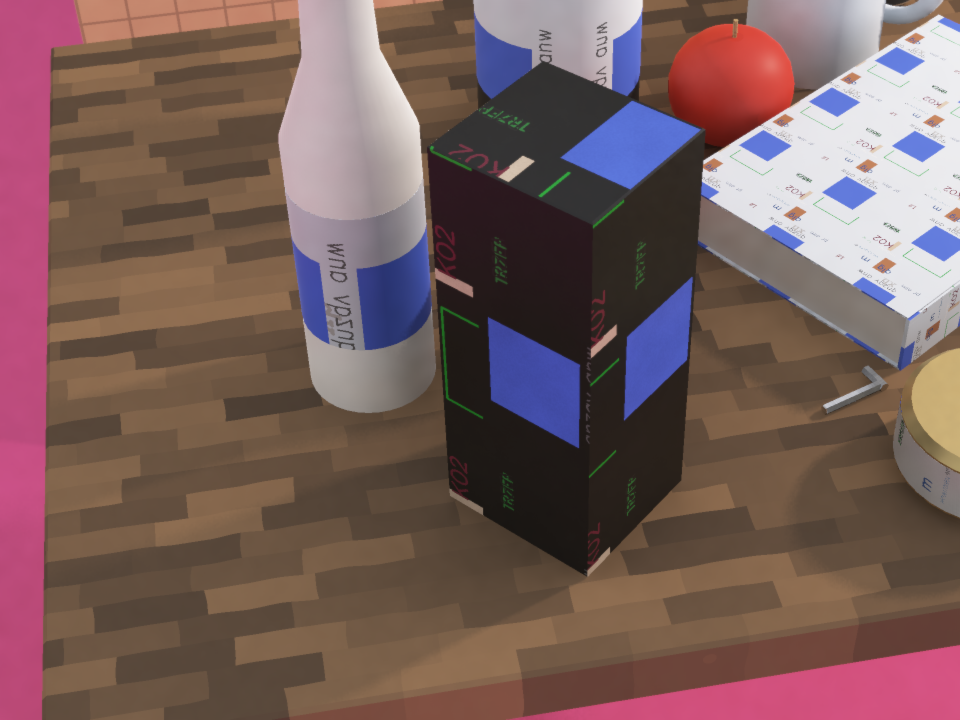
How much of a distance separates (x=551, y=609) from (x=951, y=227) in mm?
287

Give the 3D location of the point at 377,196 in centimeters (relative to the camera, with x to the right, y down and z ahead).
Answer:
(-4.3, -6.8, 72.5)

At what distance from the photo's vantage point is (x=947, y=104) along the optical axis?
91.5 cm

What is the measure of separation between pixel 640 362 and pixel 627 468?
0.056 m

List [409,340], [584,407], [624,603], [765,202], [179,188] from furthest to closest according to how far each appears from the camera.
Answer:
[179,188]
[765,202]
[409,340]
[624,603]
[584,407]

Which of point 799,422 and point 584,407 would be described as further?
point 799,422

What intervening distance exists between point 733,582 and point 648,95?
0.355 m

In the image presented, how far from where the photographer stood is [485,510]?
75.6cm

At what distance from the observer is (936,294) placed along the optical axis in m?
0.806

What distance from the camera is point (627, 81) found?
2.990ft

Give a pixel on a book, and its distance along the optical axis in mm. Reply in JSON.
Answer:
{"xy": [854, 198], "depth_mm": 860}

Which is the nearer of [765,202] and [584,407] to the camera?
[584,407]

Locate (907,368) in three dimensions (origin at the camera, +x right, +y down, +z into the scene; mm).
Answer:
(202, 4, 819)

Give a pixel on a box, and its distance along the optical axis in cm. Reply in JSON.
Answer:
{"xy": [565, 308], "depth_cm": 63.8}

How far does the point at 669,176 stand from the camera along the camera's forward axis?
63.2cm

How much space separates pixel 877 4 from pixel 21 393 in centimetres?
107.5

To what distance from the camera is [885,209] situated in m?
0.853

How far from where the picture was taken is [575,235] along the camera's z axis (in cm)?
61.1

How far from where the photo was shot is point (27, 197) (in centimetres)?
199.4
